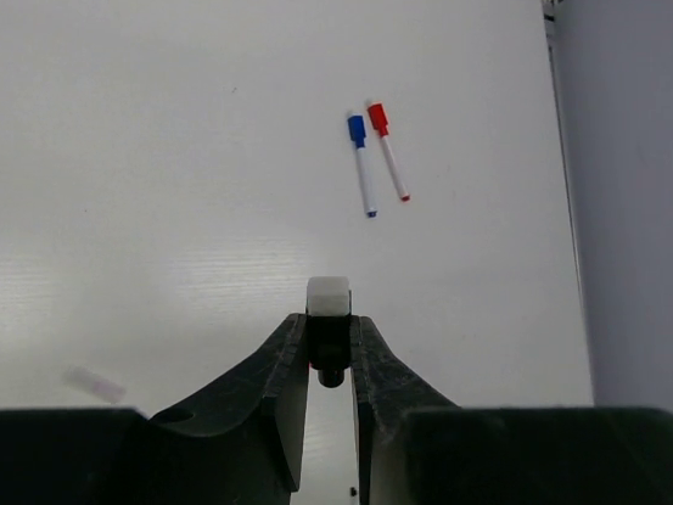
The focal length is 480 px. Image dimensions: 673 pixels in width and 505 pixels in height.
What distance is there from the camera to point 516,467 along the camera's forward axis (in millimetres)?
31

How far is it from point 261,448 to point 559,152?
2.236 ft

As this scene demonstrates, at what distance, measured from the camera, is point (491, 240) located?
57.0cm

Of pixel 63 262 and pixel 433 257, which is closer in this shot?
pixel 63 262

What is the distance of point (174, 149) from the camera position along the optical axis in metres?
0.414

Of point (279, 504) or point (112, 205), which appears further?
point (112, 205)

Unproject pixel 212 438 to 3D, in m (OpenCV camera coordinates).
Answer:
(-0.012, 0.017, 0.044)

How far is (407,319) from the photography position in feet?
1.639

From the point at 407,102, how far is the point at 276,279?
253mm

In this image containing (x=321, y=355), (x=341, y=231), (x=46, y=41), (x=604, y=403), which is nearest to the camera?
(x=321, y=355)

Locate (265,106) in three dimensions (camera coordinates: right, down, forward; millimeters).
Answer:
(-67, -138, 458)

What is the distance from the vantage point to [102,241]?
14.90 inches

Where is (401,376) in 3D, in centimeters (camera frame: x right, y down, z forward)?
(1.3, 2.4, 9.2)

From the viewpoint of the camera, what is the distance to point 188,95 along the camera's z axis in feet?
1.396

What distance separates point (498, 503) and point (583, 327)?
686mm

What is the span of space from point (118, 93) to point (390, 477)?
42.5cm

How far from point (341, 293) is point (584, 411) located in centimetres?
10.0

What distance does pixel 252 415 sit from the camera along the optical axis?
7.3 centimetres

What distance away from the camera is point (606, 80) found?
0.656 m

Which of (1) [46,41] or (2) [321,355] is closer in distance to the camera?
(2) [321,355]

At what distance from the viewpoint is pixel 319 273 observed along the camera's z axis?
0.460m

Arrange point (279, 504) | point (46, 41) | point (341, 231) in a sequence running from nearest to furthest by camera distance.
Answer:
point (279, 504) → point (46, 41) → point (341, 231)

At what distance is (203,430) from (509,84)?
2.141ft
